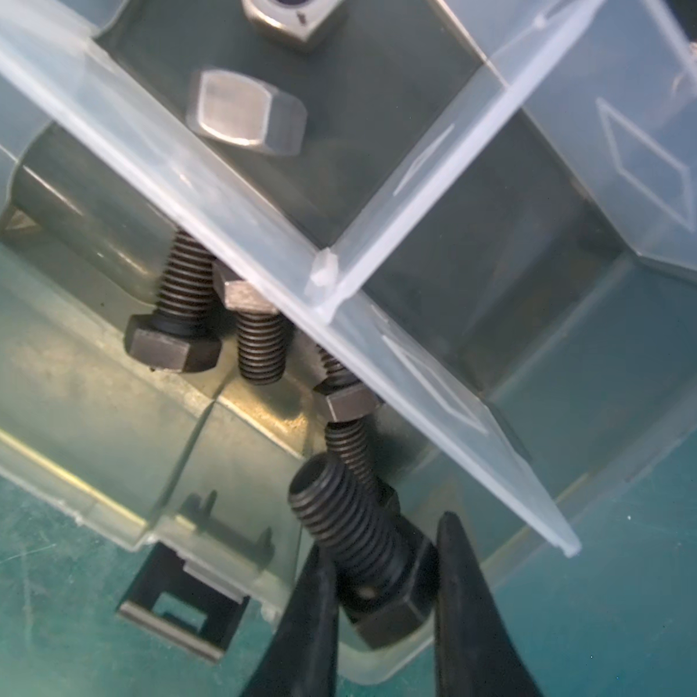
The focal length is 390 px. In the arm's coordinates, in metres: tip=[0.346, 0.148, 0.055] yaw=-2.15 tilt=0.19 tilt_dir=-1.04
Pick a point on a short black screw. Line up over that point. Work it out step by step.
Short black screw: pixel (351, 524)
Where the gripper would land: (355, 453)
Offset right in the picture ≈ -0.004 m
Offset up in the picture ≈ 0.026 m (as if seen from straight overhead; perspective puts the point's pixel below the landing spot)
Picture right, in the arm's axes = (cos(yaw), sin(yaw)) = (cos(-2.15), sin(-2.15)) = (-0.547, -0.837)
Picture up, in the arm's axes = (-sin(yaw), cos(yaw)) = (0.837, -0.547)
Move = offset right × picture right + offset up × picture up = -0.004 × (-0.547, -0.837) + 0.026 × (0.837, -0.547) = (0.024, -0.011) m
Goal = tip + move = (0.346, 0.148) + (0.024, -0.011) = (0.370, 0.137) m
Distance to move = √(0.024² + (-0.011)²) = 0.026 m
Already lined up (within 0.02 m)? 0.026 ≥ 0.02, so no
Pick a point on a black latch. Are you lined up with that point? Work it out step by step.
Black latch: pixel (181, 609)
Where the gripper would land: (355, 453)
Offset right in the picture ≈ -0.042 m
Offset up in the picture ≈ -0.005 m
Picture right, in the arm's axes = (cos(yaw), sin(yaw)) = (cos(-2.15), sin(-2.15)) = (-0.547, -0.837)
Picture up, in the arm's axes = (-sin(yaw), cos(yaw)) = (0.837, -0.547)
Move = offset right × picture right + offset up × picture up = -0.042 × (-0.547, -0.837) + (-0.005) × (0.837, -0.547) = (0.019, 0.038) m
Goal = tip + move = (0.346, 0.148) + (0.019, 0.038) = (0.365, 0.186) m
Distance to move = √(0.019² + 0.038²) = 0.042 m
Lined up (within 0.02 m)? 0.042 ≥ 0.02, so no
